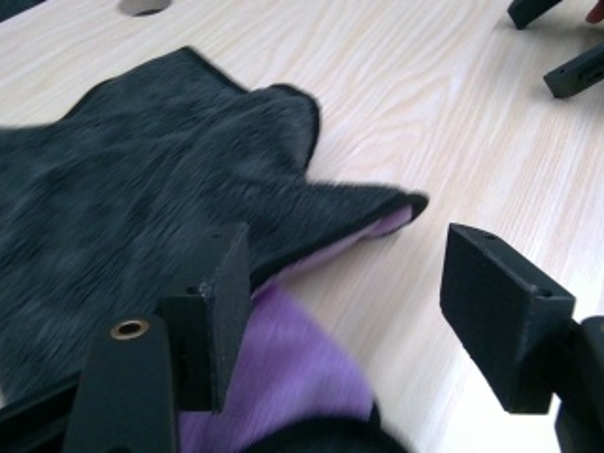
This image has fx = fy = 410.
The range from the camera to the cloth at 117,178 is 24 cm.
The estimated depth of the point at 395,70 from the camera is 31 cm.
The distance between the lens and the point at 225,63 is 32 cm.
Looking through the camera, the point at 142,153 is about 24 cm away.
The 3D distance between the point at 512,144 and the cloth at 117,178 comes to 24 cm.
